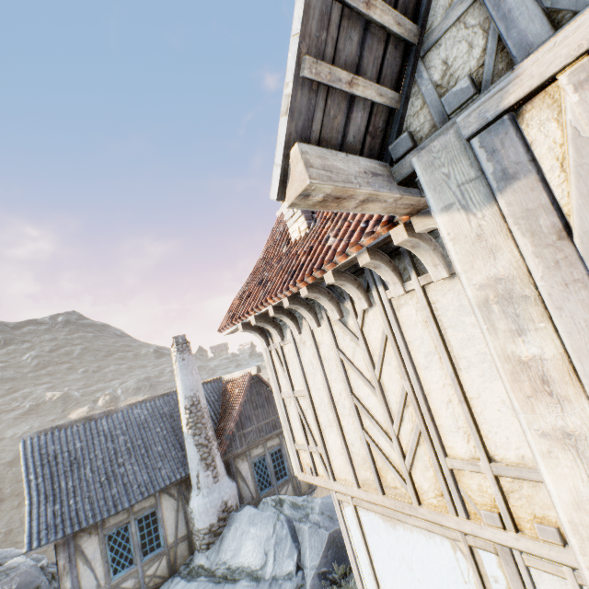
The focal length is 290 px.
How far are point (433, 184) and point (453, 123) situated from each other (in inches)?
14.9

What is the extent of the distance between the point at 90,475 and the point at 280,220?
1061cm

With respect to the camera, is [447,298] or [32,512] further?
[32,512]

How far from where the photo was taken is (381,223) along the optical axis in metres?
2.62

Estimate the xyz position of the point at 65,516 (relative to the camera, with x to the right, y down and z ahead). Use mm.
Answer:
(-6856, 6662, 8828)

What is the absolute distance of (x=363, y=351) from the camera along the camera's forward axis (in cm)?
368

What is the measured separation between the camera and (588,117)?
1106 millimetres

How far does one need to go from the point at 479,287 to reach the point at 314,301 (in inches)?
117

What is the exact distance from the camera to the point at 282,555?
27.4 feet

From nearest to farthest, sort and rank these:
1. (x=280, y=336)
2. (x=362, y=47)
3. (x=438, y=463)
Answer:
(x=362, y=47) → (x=438, y=463) → (x=280, y=336)

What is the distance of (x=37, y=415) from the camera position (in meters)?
50.7

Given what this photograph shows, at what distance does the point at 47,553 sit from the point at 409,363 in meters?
37.8

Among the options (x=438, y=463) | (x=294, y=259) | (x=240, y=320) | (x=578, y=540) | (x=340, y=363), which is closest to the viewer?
(x=578, y=540)

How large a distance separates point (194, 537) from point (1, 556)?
6.70 m

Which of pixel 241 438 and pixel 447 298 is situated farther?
pixel 241 438

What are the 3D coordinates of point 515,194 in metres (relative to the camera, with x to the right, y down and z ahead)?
(0.99, -0.45, 1.31)

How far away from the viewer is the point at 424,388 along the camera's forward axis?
311cm

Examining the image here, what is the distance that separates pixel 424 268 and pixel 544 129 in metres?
1.79

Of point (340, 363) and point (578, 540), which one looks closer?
point (578, 540)

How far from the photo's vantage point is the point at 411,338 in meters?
3.17

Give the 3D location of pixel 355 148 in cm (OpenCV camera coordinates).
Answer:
(39, -93, 188)

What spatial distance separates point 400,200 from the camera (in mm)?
2062

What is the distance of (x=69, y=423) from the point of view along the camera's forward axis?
11180 millimetres
